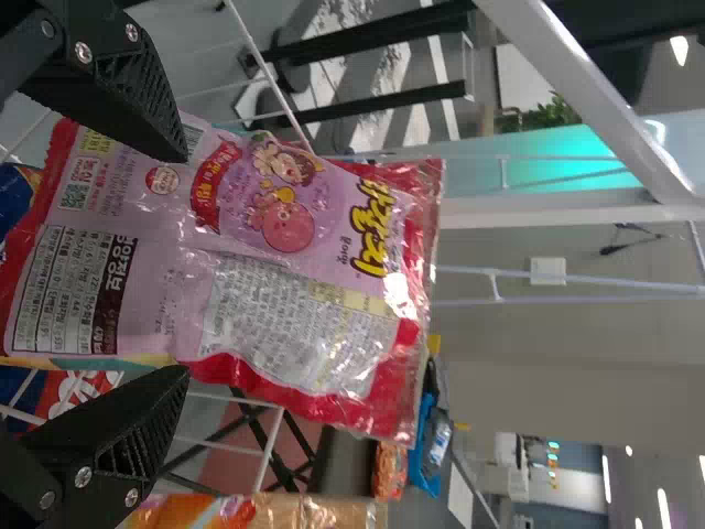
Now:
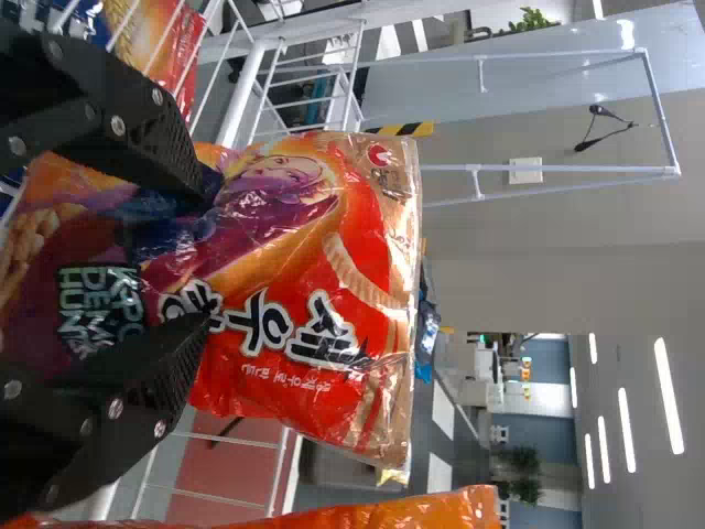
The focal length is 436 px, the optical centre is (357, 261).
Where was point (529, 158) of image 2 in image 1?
[552, 258]
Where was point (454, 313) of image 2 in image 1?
[470, 412]
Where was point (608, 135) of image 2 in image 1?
[636, 242]
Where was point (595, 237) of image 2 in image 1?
[622, 353]
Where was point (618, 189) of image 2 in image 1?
[647, 302]
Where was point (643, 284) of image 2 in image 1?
[679, 406]
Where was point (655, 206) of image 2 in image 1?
[689, 325]
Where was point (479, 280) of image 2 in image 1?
[496, 384]
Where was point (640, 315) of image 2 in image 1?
[677, 436]
